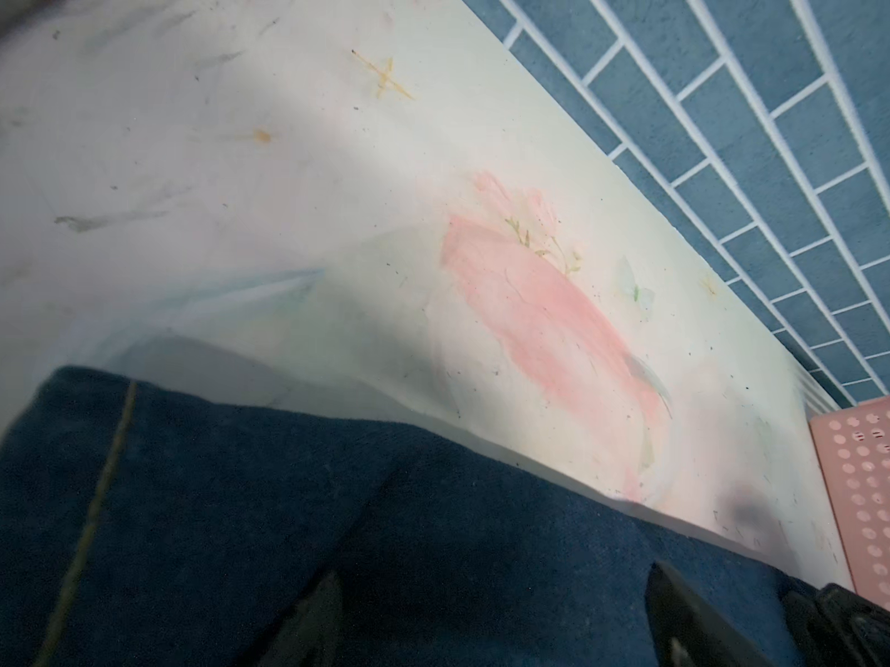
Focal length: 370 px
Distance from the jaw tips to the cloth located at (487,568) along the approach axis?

0.020 m.

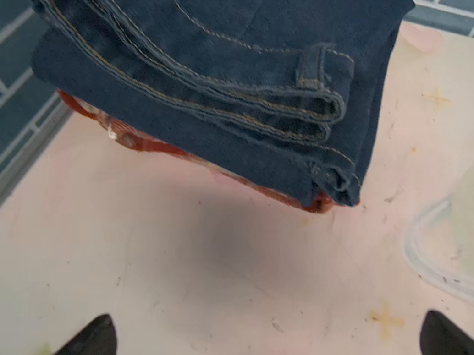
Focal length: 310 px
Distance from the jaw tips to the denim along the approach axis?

0.127 m.

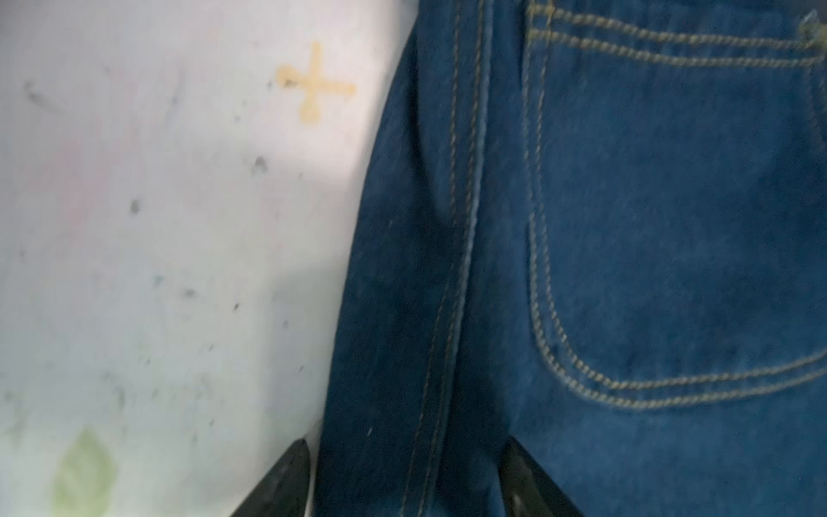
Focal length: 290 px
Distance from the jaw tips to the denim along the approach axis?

0.019 m.

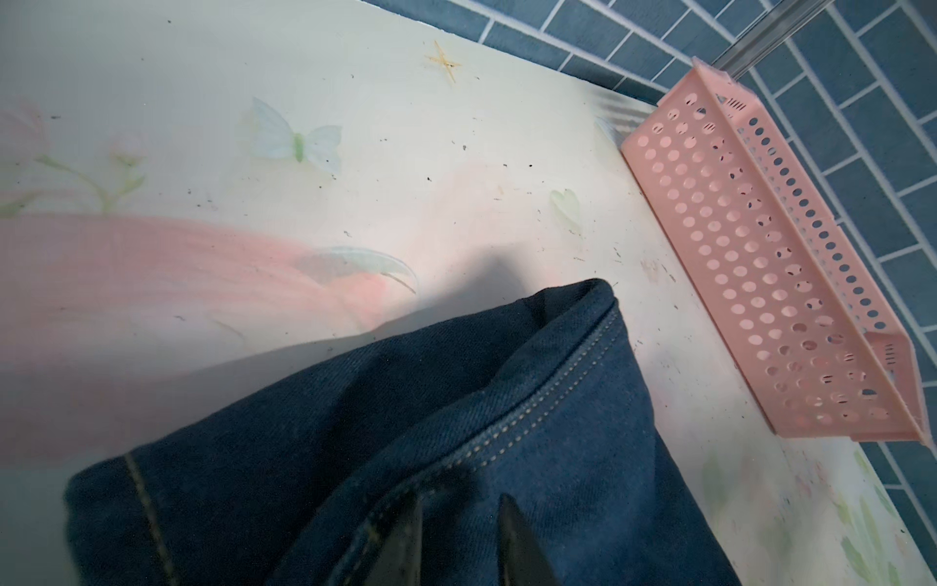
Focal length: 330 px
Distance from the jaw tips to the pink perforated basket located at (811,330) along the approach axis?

0.174 m.

